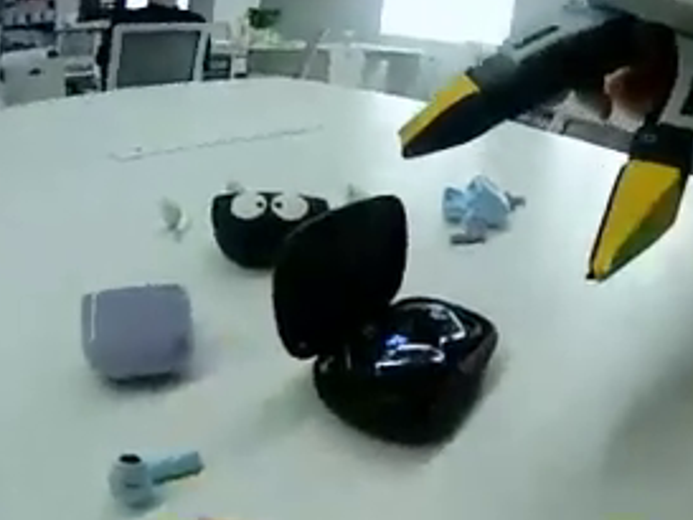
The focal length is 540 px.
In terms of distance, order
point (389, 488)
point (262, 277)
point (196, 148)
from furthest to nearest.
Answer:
point (196, 148) → point (262, 277) → point (389, 488)

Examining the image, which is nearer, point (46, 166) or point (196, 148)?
point (46, 166)

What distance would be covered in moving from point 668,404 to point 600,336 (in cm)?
6.3

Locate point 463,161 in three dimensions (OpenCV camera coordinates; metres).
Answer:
(0.136, -0.117, 0.613)

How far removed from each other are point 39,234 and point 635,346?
0.391 m

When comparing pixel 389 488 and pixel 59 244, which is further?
pixel 59 244

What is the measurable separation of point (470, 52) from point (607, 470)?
522.5 cm

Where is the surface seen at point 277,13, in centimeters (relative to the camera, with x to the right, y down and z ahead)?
(-65.8, -218.6, 440.4)

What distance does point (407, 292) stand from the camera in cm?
29.8

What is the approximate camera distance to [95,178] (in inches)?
17.93

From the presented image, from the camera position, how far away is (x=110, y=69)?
79.49 inches

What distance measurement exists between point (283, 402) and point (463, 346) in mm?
76

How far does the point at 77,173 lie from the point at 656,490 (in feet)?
1.696

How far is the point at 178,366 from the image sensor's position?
219 mm

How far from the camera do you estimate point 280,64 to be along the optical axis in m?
4.289

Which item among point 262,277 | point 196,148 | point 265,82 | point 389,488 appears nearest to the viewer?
point 389,488

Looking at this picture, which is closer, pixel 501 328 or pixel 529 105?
pixel 529 105

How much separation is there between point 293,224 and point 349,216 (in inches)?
3.88

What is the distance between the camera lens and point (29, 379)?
0.200m

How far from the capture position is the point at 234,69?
4.303m

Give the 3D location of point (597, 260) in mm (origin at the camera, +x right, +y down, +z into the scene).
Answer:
(84, 0, 166)

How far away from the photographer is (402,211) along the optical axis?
0.243m

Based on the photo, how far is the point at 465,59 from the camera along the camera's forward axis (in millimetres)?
4881
